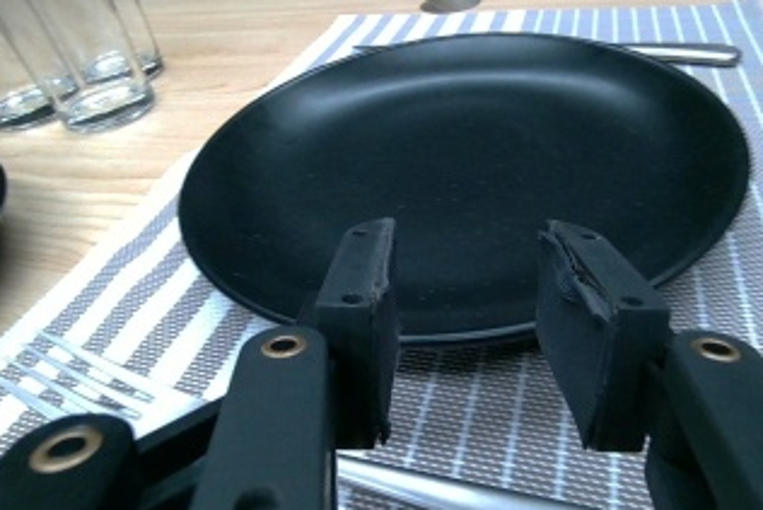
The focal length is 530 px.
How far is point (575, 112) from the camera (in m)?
0.240
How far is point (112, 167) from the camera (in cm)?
28.4
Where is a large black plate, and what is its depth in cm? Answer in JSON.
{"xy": [474, 136], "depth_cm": 24.5}
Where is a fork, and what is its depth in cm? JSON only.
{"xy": [138, 397], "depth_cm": 16.4}
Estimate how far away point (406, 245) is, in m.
0.194
